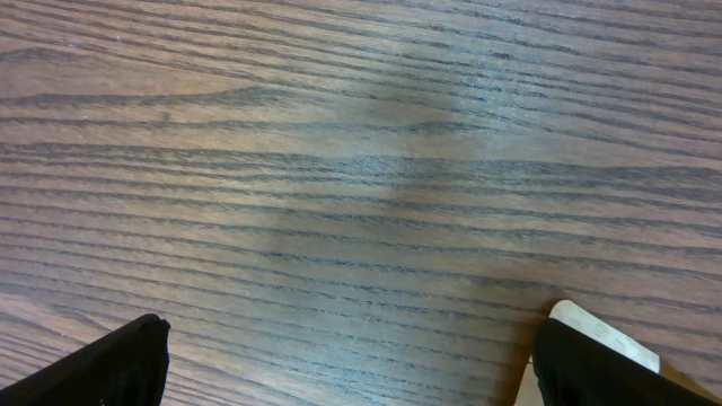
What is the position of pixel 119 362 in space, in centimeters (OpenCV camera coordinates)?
(-4.9, 3.3, 7.4)

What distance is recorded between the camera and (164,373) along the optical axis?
0.091 metres

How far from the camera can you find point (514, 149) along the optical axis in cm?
13.2

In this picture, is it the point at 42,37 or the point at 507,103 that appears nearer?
the point at 507,103

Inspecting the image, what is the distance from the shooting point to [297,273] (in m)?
0.154

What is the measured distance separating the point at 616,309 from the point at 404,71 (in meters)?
0.119

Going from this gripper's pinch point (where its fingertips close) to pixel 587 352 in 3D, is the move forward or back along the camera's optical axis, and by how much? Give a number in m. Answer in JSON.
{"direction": "back", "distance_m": 0.021}

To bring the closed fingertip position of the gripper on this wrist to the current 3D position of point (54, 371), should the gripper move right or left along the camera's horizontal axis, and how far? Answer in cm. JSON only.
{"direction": "left", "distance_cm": 5.2}

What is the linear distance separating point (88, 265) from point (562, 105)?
0.213 metres

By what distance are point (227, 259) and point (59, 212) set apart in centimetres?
8.5

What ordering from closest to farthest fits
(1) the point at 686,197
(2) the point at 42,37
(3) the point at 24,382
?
(3) the point at 24,382
(1) the point at 686,197
(2) the point at 42,37

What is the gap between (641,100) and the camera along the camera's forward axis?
0.123 meters

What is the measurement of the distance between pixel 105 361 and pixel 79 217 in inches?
5.03

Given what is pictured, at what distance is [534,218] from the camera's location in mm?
135

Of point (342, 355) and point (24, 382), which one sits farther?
point (342, 355)

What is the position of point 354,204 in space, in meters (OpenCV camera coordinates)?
(-0.001, 0.001, 0.145)

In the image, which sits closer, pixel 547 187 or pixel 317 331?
pixel 547 187

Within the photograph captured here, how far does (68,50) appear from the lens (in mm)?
154

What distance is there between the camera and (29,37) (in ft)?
0.512

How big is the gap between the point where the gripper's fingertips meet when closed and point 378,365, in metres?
0.071

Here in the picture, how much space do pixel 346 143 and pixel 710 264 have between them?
0.449 ft

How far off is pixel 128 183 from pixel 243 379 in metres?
0.103

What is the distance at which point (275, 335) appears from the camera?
161 millimetres

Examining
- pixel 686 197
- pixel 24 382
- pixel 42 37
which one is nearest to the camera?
pixel 24 382

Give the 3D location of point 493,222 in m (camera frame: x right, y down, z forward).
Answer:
(0.051, 0.008, 0.138)

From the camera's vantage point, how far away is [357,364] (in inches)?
6.19

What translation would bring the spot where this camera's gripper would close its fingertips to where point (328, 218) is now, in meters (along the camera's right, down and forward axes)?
(-0.011, -0.028, 0.053)
